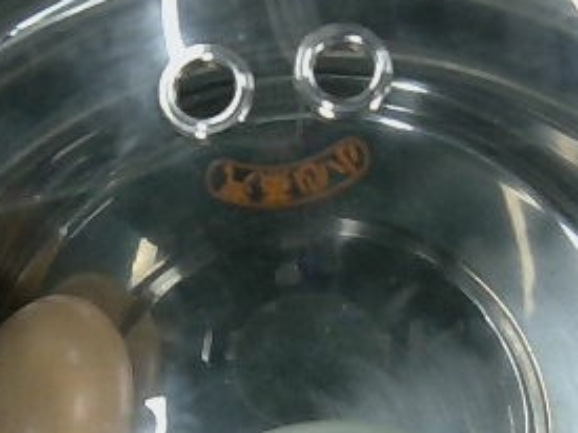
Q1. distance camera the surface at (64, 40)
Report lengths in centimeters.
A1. 20.2 centimeters

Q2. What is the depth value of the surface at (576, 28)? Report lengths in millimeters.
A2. 202 millimeters

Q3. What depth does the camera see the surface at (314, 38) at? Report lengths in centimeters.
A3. 21.8 centimeters

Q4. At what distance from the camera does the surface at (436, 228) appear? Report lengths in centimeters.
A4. 27.1 centimeters

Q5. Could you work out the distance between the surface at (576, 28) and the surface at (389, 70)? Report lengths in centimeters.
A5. 4.3 centimeters

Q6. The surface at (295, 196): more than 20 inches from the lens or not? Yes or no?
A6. no

